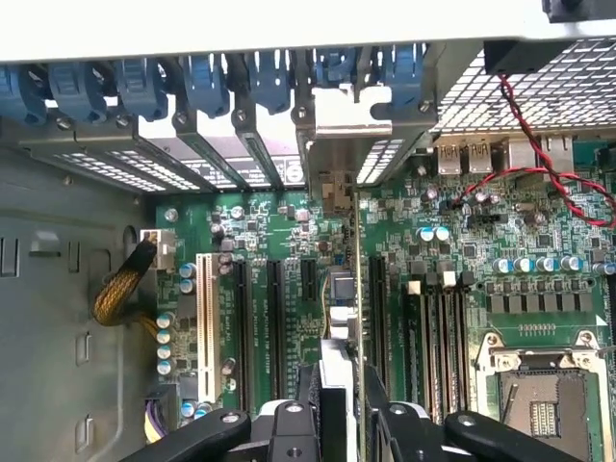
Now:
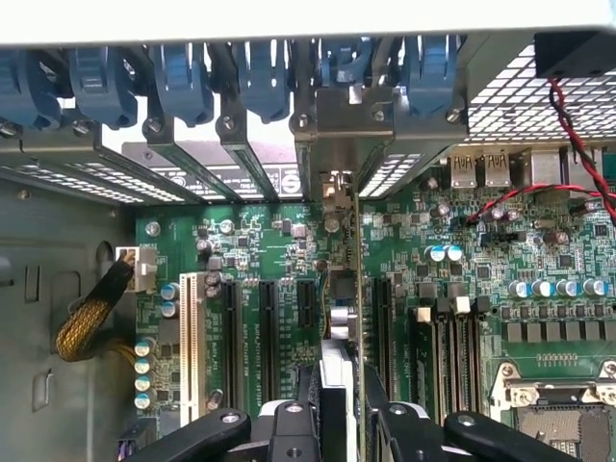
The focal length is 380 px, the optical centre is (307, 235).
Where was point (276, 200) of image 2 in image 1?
[282, 188]
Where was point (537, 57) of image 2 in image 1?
[485, 58]
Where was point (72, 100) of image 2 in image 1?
[115, 99]
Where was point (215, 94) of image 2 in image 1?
[230, 92]
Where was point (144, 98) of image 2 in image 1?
[173, 96]
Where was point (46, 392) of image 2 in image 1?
[86, 350]
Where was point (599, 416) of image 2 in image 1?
[575, 379]
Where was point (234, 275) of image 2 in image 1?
[244, 256]
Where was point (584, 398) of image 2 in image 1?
[562, 364]
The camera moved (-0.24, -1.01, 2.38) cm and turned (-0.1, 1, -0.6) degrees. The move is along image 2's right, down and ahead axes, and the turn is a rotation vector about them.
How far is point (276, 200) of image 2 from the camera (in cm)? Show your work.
In image 1: (282, 188)
Lens distortion: small
Corrected for the turn = (282, 188) rotated by (0.1, -1, 0.6) degrees = (276, 187)
Disparity in y = 187 - 200 = -13 px
Pixels from centre = 187 - 235 = -48 px
Depth = (focal length · move down - pixels from centre · move ahead) / disparity = (380 · (-1.01) - (-48) · 2.38) / (-13) = (-383.8 - (-114.24)) / (-13) = -269.56 / (-13) = 20.7 cm
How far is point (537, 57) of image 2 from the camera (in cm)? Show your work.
In image 1: (485, 58)
Lens distortion: small
Corrected for the turn = (485, 58) rotated by (0.1, -1, 0.6) degrees = (479, 60)
Disparity in x = 479 - 537 = -58 px
Pixels from centre = 479 - 307 = 172 px
Depth = (focal length · move right - pixels from centre · move ahead) / disparity = (380 · (-0.24) - 172 · 2.38) / (-58) = (-91.2 - 409.36) / (-58) = -500.56 / (-58) = 8.6 cm
